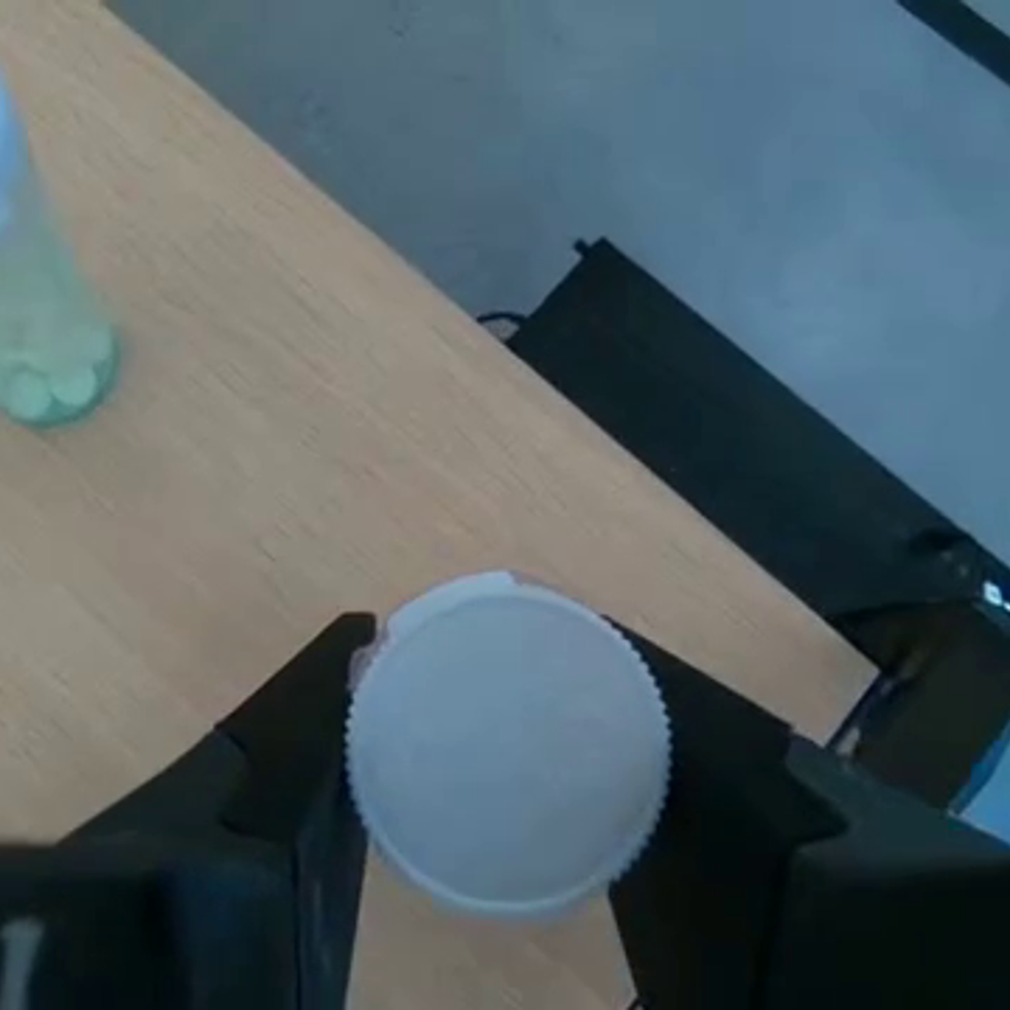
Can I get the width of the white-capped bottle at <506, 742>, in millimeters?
Close to 28 mm.

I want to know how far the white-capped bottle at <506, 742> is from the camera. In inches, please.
It's about 2.9 in away.

